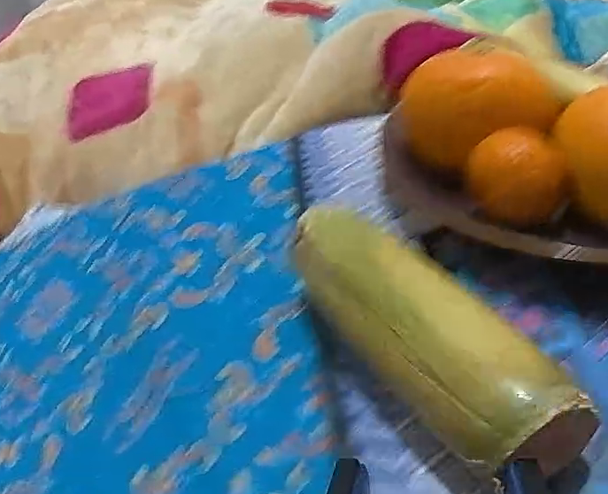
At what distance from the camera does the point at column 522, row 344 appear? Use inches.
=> ~4.9 inches
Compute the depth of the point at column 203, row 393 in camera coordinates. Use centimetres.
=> ~17.4 centimetres
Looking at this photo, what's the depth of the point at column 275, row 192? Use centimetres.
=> ~26.3 centimetres
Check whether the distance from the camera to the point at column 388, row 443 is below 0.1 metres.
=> no
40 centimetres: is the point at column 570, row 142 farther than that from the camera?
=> no
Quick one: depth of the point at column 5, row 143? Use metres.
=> ~0.536 metres
